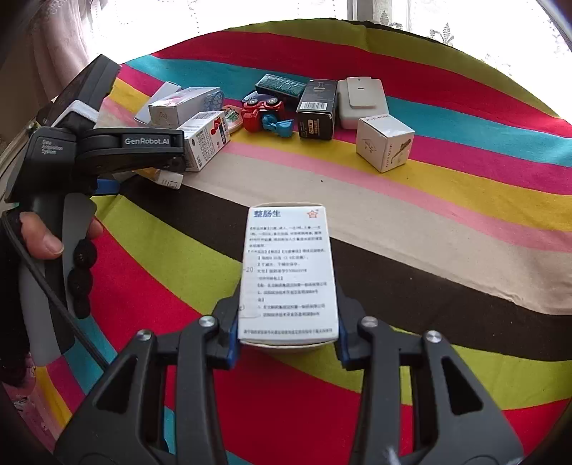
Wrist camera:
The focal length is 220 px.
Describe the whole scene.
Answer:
A surface covered with a colorful striped cloth holds a white container with Chinese text, held between the two dark jaws of a gripper. Several small boxes and a red and blue toy sit further back. On the left, a hand holds another black device with a cable.
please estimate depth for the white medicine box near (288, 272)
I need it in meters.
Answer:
0.089
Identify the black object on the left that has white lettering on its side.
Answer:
It is a hand-held gripper device labelled GenrobotAI.
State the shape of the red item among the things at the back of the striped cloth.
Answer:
It is shaped like a small toy vehicle with rounded wheels.
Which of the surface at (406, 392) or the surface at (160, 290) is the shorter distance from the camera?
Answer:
surface at (406, 392)
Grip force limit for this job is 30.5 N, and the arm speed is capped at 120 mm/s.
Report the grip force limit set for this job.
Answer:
30.5 N
